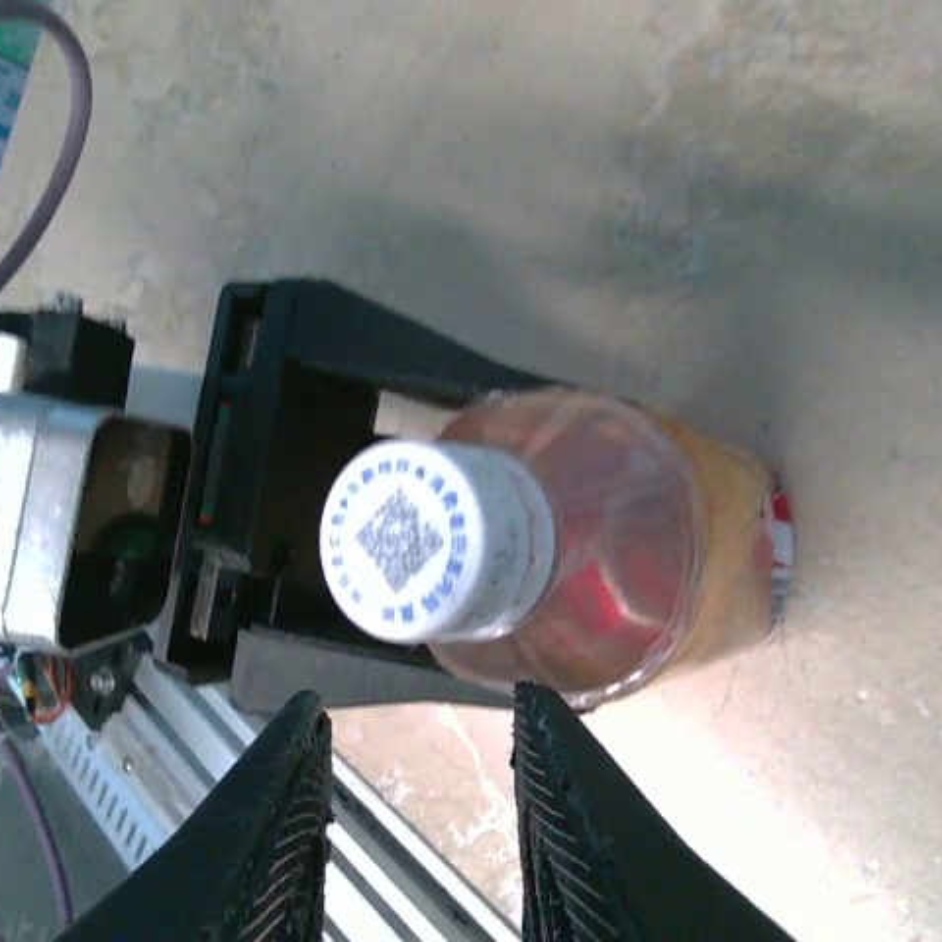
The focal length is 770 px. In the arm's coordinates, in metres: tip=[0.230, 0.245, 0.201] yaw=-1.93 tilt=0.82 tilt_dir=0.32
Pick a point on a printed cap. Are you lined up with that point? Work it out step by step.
Printed cap: pixel (420, 540)
Spot straight below the gripper: (589, 673)
Error right in the image ≈ -0.006 m
Error up in the image ≈ 0.024 m
Image right, in the arm's axes = (cos(yaw), sin(yaw)) = (cos(-1.93), sin(-1.93)) = (-0.352, -0.936)
Image up, in the arm's axes = (-sin(yaw), cos(yaw)) = (0.936, -0.352)
Move = error right × image right + error up × image up = -0.006 × (-0.352, -0.936) + 0.024 × (0.936, -0.352) = (0.025, -0.003) m
Goal = tip + move = (0.230, 0.245) + (0.025, -0.003) = (0.255, 0.242) m
Distance to move = √(0.025² + (-0.003)²) = 0.025 m
Lined up (within 0.02 m)? 0.025 ≥ 0.02, so no
